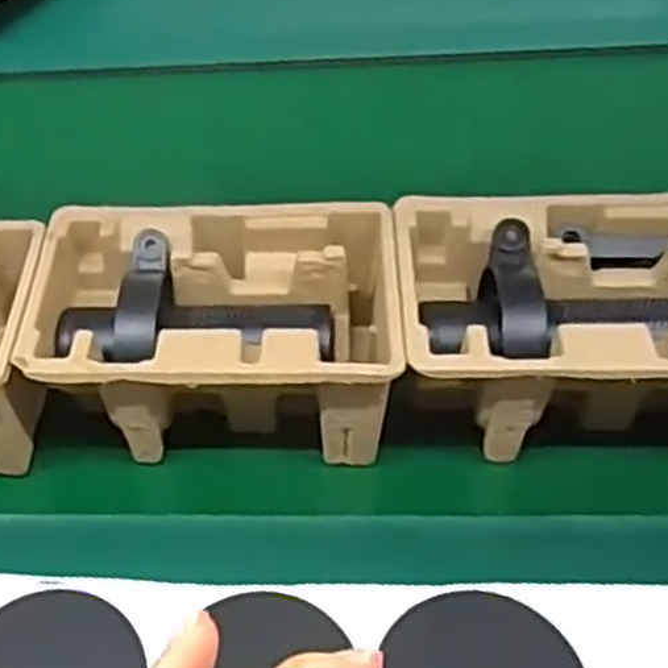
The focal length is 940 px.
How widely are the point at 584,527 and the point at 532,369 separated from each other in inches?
4.15

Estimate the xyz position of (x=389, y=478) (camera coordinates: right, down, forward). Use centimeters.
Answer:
(3.5, 9.6, 63.3)

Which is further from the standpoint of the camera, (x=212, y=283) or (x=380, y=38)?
(x=380, y=38)

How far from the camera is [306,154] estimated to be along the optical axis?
1.019m

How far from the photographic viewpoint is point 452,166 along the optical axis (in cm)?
100.5

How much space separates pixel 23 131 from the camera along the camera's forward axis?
3.134 feet

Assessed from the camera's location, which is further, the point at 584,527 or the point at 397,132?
the point at 397,132

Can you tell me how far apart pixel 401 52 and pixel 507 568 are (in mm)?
567

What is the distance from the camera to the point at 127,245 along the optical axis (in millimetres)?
607

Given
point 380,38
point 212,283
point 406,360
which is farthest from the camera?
point 380,38

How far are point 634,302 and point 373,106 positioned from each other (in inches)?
18.22

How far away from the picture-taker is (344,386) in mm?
542

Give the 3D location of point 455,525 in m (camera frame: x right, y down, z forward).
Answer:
(0.070, 0.112, 0.565)

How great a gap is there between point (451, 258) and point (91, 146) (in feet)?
1.701

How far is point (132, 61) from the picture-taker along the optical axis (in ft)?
3.146

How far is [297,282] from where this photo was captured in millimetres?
599

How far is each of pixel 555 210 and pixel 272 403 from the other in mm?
217

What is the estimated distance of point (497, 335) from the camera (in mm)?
560

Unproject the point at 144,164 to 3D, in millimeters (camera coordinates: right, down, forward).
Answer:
(-207, -185, 1005)

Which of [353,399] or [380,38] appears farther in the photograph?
[380,38]

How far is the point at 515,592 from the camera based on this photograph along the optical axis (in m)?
0.470

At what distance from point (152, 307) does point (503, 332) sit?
20.8 centimetres

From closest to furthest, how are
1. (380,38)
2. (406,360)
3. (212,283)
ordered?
(406,360)
(212,283)
(380,38)
